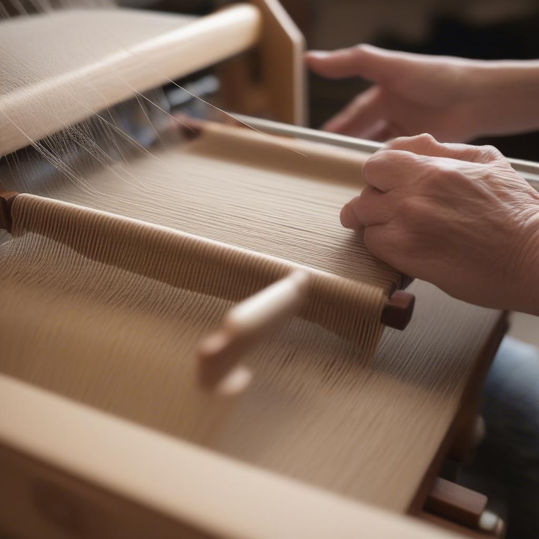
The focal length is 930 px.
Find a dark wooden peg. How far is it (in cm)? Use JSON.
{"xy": [398, 310], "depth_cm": 56.5}
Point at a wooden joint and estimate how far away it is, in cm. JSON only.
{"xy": [456, 502], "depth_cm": 55.6}
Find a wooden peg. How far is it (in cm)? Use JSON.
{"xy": [250, 326], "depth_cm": 46.8}
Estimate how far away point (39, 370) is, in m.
0.59
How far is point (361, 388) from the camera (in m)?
0.58
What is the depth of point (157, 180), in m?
0.74
